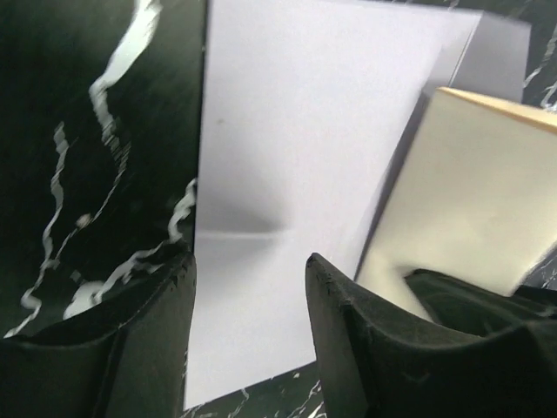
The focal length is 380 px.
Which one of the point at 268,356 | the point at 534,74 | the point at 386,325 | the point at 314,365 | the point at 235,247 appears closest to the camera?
the point at 386,325

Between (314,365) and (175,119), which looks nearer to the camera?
(175,119)

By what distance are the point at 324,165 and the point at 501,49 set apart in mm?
93

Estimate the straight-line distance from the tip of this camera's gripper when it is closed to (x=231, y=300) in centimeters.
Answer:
3.9

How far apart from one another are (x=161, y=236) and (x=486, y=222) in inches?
5.19

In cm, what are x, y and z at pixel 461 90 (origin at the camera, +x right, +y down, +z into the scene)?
(8.0, -5.2, 17.0)

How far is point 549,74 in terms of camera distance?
0.644 ft

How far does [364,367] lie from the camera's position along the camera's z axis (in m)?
0.071

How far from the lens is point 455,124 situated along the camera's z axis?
0.497 feet

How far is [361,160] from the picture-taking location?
0.539ft

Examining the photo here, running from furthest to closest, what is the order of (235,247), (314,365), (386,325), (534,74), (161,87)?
(314,365) > (534,74) > (235,247) > (161,87) > (386,325)

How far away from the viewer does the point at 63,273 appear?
123mm

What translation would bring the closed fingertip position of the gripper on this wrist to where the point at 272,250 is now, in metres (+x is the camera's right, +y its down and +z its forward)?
(0.009, 0.000, 0.022)

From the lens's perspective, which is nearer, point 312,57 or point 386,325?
point 386,325

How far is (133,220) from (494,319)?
166 mm

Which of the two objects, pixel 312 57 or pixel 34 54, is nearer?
pixel 34 54

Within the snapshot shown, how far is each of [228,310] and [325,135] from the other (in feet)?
0.310

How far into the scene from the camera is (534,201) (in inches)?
5.72

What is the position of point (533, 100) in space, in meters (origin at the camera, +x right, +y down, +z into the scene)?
(0.132, -0.056, 0.203)

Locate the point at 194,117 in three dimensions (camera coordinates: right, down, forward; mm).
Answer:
(-26, -28, 114)

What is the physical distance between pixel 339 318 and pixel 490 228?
105mm

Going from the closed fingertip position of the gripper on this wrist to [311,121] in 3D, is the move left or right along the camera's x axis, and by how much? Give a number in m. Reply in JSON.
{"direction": "right", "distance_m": 0.024}

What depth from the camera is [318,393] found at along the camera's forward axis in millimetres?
309

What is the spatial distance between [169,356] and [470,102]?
0.453ft

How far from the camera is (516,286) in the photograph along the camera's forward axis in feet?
0.572

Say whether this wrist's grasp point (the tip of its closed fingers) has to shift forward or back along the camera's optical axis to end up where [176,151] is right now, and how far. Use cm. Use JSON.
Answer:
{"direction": "back", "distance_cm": 3.1}

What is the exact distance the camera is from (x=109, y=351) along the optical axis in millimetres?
61
